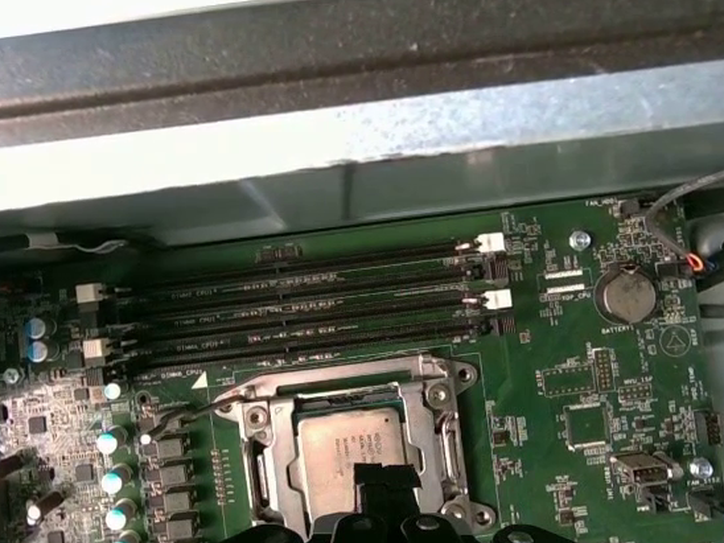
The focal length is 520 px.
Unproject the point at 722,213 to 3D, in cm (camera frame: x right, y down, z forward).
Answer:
(15.4, -2.5, 22.6)

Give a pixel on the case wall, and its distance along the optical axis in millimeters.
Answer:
(320, 142), 57 millimeters

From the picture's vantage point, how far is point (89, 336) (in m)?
0.186

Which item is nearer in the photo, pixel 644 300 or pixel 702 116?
pixel 702 116

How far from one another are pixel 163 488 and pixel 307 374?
0.233ft

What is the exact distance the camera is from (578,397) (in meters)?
0.207

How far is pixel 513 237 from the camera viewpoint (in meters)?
0.208

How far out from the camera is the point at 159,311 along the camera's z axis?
20.2 cm

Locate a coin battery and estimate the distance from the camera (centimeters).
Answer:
[621, 291], 20.3 centimeters

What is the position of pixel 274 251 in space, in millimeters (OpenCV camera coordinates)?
(-35, -8, 204)

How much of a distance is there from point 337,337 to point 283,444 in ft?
0.147

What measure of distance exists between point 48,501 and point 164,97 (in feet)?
0.657

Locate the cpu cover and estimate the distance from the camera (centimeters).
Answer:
(320, 378), 20.3 centimeters

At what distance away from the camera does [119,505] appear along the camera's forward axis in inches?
7.69

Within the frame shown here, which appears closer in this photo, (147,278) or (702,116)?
(702,116)

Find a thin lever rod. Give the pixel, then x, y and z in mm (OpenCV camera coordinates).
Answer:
(186, 408), at (-69, 54, 202)

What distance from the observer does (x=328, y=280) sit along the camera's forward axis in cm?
20.3

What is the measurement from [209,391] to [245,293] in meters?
0.041

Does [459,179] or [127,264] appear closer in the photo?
[459,179]

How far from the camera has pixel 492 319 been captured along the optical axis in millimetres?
200

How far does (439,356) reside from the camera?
0.673 feet
